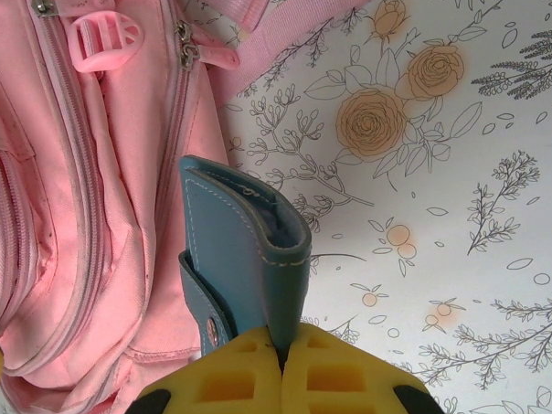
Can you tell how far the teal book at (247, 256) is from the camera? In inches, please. 3.7 inches
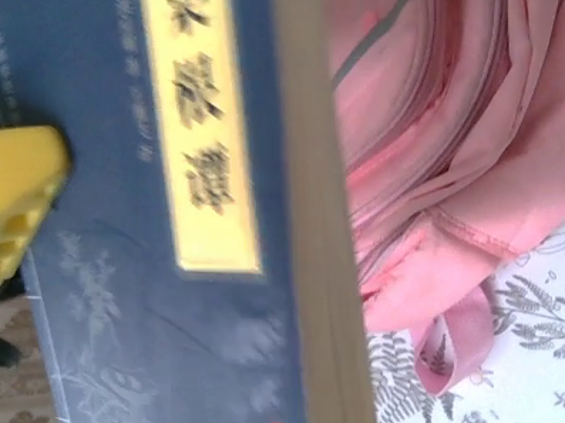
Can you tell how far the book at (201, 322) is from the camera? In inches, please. 5.8 inches
